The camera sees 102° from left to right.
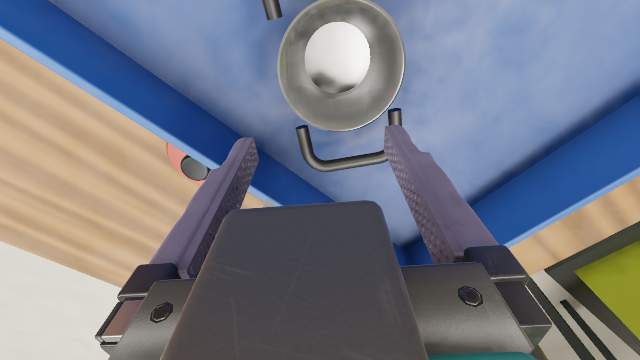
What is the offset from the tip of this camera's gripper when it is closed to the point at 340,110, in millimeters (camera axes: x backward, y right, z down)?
(-34, 16, -30)

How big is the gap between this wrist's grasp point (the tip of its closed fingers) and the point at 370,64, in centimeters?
8.8

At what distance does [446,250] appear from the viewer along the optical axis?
0.272 ft

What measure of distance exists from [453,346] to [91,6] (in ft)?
0.94

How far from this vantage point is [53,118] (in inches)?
9.93

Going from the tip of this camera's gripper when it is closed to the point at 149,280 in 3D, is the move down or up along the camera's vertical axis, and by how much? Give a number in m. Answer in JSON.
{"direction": "down", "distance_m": 0.052}

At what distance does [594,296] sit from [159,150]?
1824mm

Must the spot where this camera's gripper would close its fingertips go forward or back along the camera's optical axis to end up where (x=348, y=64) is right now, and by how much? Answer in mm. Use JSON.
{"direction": "forward", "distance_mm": 41}

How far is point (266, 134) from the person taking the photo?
0.25m

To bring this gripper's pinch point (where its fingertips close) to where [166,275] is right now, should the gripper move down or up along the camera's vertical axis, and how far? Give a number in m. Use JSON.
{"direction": "down", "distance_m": 0.051}

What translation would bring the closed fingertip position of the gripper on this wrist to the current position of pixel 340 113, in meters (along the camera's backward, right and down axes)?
(-0.031, 0.016, -0.027)

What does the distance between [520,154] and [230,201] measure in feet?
0.91

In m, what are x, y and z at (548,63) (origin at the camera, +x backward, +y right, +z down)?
(-0.212, 0.184, -0.094)

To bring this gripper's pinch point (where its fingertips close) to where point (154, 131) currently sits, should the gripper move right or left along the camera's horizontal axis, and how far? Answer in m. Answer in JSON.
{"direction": "left", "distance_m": 0.114}

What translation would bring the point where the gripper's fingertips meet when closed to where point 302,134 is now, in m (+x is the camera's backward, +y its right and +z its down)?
(-0.031, -0.013, -0.011)

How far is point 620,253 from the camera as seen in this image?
3.433 feet

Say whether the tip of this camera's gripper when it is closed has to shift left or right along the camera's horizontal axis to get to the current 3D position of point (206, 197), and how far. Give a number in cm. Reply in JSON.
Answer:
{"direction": "left", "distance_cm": 4.8}

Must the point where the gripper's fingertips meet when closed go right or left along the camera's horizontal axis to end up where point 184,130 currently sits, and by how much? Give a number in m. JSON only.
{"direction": "left", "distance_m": 0.101}

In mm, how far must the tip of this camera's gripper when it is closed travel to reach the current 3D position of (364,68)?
87

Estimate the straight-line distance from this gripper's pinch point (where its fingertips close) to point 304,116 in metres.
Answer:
0.03
